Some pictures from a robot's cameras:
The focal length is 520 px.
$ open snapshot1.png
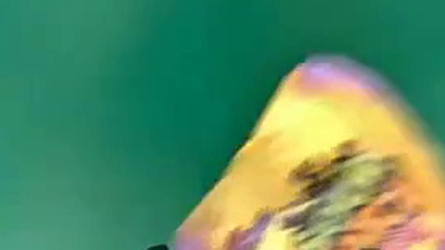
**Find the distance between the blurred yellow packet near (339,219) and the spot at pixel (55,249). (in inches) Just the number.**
3.3

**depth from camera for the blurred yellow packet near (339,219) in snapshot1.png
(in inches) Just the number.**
5.5

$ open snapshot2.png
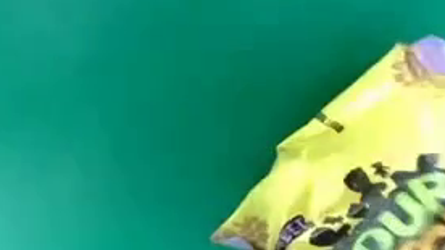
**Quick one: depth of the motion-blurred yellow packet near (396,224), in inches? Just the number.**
4.4

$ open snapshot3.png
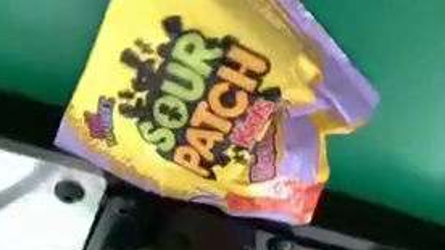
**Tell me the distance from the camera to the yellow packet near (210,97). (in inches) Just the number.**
5.0

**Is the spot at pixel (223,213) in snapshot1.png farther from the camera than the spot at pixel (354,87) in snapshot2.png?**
yes

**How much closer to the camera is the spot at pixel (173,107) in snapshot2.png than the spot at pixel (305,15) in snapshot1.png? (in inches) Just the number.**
0.9

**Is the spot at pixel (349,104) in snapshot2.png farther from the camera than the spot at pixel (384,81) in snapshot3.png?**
no

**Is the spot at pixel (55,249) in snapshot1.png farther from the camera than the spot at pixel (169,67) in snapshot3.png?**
yes

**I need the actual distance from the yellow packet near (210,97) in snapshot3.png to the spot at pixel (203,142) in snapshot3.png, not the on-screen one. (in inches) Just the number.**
0.5

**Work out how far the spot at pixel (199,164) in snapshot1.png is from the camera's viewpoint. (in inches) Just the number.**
5.9

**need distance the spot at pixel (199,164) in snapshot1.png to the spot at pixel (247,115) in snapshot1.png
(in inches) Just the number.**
0.8

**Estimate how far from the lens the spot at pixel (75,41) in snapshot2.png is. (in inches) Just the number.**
4.4

